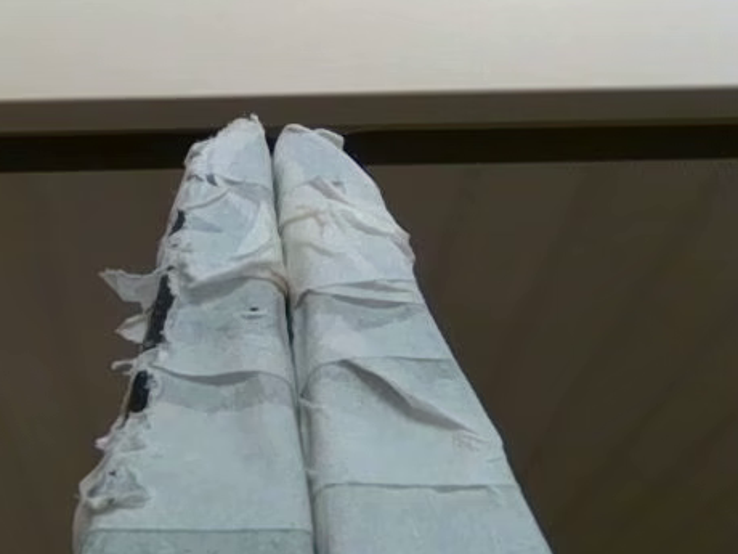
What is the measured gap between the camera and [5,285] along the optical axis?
0.377 m

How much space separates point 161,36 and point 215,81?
0.081 ft

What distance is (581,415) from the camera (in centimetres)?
54.8

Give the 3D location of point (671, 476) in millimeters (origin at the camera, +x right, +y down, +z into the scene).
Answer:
(170, 114, 647)

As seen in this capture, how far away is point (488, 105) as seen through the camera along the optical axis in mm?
323

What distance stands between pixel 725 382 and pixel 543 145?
0.744ft

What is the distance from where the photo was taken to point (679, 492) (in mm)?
673

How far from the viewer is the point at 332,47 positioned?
320 mm

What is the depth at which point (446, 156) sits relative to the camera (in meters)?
0.345

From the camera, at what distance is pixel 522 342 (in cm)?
46.7

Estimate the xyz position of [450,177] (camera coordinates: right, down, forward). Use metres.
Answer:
(0.025, -0.033, 0.351)

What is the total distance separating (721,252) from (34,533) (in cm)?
43.5

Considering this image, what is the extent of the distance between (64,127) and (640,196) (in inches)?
7.71

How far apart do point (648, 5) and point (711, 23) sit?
19 millimetres

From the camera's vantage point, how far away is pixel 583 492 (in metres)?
0.658

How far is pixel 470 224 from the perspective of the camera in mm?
377

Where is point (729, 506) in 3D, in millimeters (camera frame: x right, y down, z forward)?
(219, 142, 706)
